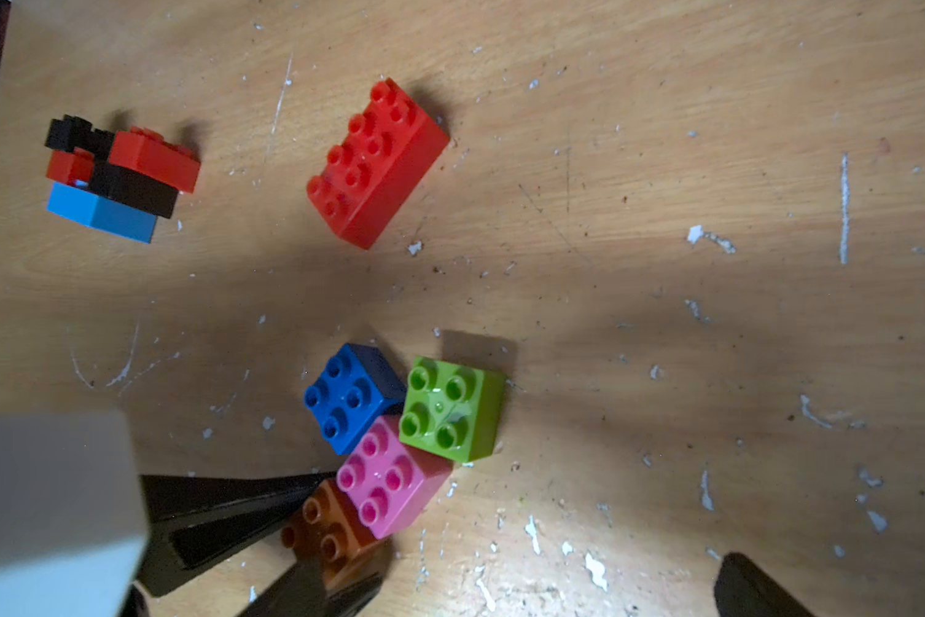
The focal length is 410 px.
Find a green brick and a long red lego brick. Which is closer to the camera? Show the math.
Green brick: pixel (454, 395), depth: about 14.8 cm
Long red lego brick: pixel (385, 157), depth: about 17.7 cm
Comparison: 14.8 < 17.7
Answer: green brick
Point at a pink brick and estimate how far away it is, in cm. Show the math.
Pixel: (389, 477)
Edge pixels: (358, 514), (413, 448)
Apparent size = sqrt((413 - 358)^2 + (514 - 448)^2) = 86 px
Real size: about 3.2 cm
Depth = focal length * real size / apparent size = 410 * 3.2 / 86 = 15.3 cm
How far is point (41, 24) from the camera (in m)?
0.40
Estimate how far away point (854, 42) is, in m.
0.13
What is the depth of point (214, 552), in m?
0.16
